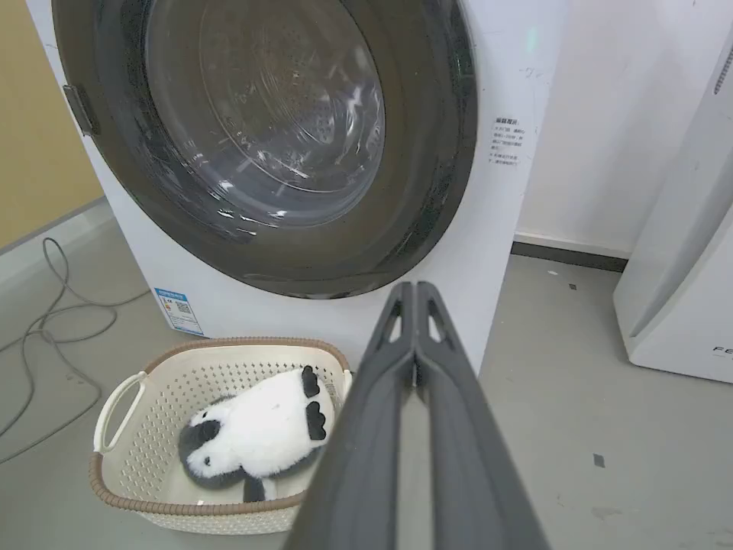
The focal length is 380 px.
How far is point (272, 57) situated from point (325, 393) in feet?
1.44

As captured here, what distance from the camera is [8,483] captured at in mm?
594

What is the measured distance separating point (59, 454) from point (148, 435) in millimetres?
215

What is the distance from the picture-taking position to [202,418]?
1.838ft

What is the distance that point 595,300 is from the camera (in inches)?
33.43

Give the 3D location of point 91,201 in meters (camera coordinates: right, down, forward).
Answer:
(-0.796, -0.215, 1.159)

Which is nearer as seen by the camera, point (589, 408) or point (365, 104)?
point (365, 104)

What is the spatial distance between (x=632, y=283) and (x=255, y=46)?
790 mm

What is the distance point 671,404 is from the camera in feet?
2.04

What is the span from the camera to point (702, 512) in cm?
48.2

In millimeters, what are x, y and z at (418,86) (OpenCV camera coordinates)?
(47, -172, 337)

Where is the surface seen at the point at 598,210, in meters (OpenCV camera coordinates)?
(0.562, -0.157, 0.850)

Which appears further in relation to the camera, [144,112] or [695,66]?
[695,66]

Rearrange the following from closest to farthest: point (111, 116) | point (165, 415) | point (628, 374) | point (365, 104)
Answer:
point (365, 104)
point (111, 116)
point (165, 415)
point (628, 374)

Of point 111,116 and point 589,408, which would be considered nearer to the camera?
point 111,116

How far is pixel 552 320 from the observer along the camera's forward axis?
809 mm

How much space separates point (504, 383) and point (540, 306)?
0.818 feet

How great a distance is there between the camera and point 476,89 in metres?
0.31

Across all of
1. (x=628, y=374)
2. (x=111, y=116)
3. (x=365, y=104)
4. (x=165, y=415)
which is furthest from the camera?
(x=628, y=374)

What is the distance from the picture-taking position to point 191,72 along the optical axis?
47.9 centimetres

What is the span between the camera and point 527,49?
31.0cm

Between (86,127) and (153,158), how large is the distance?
0.253 feet

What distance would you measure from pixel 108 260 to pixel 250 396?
75.9 centimetres
